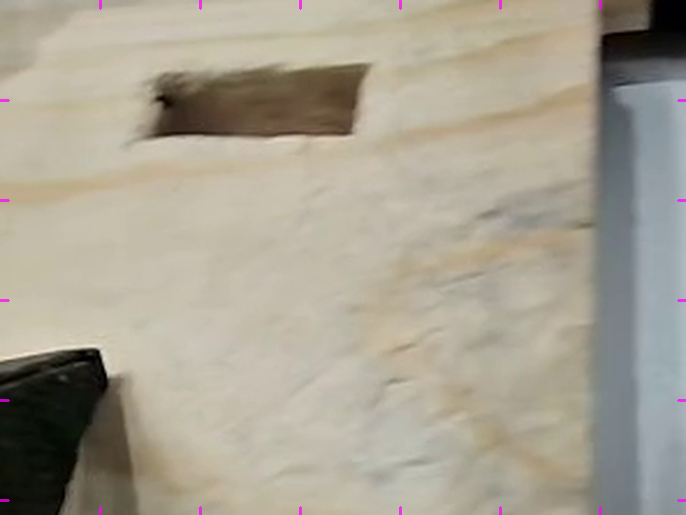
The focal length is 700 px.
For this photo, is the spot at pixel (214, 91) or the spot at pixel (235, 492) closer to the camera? spot at pixel (235, 492)
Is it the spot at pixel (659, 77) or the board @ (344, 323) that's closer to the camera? board @ (344, 323)
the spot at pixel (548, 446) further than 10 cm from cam No.
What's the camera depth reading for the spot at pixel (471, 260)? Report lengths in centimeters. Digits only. 9.4
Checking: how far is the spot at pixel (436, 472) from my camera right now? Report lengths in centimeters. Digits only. 8.1
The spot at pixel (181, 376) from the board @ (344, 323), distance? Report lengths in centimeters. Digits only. 2.4
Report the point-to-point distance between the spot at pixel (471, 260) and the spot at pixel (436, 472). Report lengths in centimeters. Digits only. 2.9
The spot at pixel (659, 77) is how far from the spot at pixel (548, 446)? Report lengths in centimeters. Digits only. 8.3
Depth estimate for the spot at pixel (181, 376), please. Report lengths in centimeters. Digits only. 9.8
